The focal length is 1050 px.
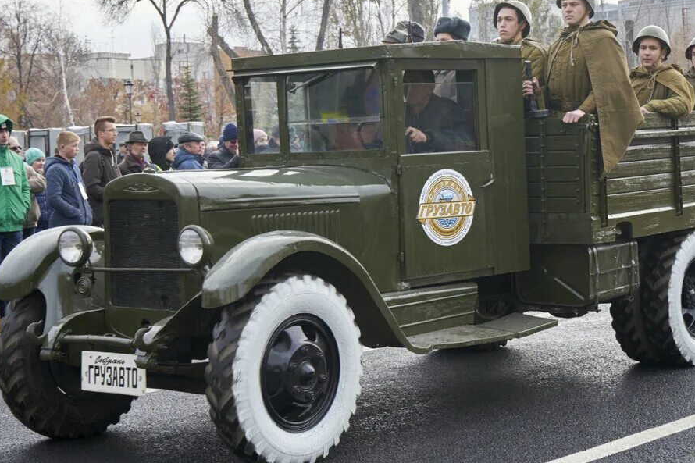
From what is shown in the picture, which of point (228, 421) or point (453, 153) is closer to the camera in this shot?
point (228, 421)

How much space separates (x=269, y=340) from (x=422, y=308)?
1338 millimetres

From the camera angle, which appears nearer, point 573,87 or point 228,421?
point 228,421

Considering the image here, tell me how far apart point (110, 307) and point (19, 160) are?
510cm

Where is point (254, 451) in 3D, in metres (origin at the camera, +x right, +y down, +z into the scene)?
(-0.42, 0.99, 4.78)

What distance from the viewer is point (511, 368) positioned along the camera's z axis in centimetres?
734

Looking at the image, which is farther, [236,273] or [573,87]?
[573,87]

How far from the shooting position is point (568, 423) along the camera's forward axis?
5.71 meters

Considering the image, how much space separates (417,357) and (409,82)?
104 inches

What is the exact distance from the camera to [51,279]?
5847 millimetres

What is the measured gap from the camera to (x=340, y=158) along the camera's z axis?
608 cm

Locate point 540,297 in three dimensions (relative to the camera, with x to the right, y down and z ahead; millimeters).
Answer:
(1233, 419, 6691)

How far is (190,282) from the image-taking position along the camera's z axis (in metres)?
5.29

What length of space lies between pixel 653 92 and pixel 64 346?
4.49 m

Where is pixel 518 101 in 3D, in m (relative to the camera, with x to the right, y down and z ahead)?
(1.05, -0.80, 6.46)

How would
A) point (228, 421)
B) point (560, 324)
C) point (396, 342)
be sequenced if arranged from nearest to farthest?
point (228, 421) < point (396, 342) < point (560, 324)

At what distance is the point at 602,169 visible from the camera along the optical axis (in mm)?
6398

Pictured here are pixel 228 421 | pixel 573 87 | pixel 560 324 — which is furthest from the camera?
pixel 560 324

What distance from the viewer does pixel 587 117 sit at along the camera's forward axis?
6305 millimetres

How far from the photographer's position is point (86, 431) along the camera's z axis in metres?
5.83

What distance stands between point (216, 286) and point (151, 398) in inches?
89.8

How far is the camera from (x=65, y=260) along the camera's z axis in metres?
5.78

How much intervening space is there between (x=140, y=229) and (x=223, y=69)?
33.5 metres
